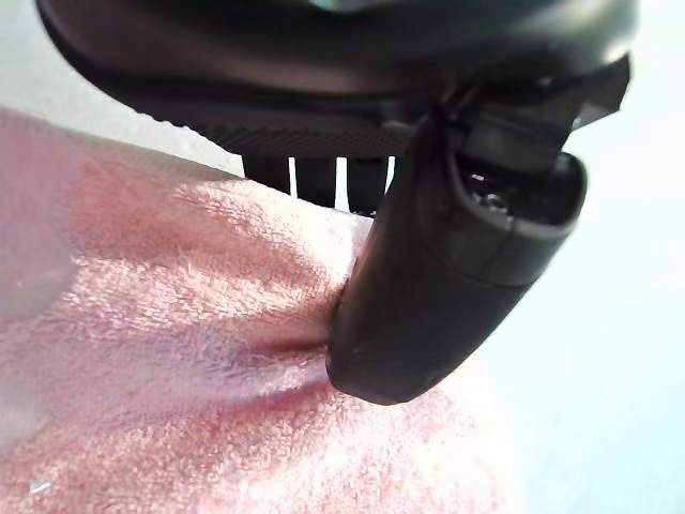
1. What's the z-distance of the point at [76, 483] from the camera?
A) 0.10 m
B) 0.17 m
C) 0.27 m
A
2. Any idea how far the point at [49, 242] is from the point at [374, 295]?
A) 0.18 m
B) 0.08 m
C) 0.12 m
D) 0.05 m
C
3. Nearer to camera: the point at [374, 295], or the point at [282, 21]?
A) the point at [374, 295]
B) the point at [282, 21]
B
4. Give me the direct distance from the point at [282, 21] to the point at [45, 373].
A) 0.04 m
B) 0.09 m
C) 0.06 m
D) 0.13 m
D
5. Compute the depth of the point at [49, 242] in camera coordinates.
A) 0.03 m
B) 0.05 m
C) 0.11 m
D) 0.01 m
C
6. Camera-to-point at [321, 423] range?
A) 0.10 m
B) 0.18 m
C) 0.69 m
D) 0.36 m
A
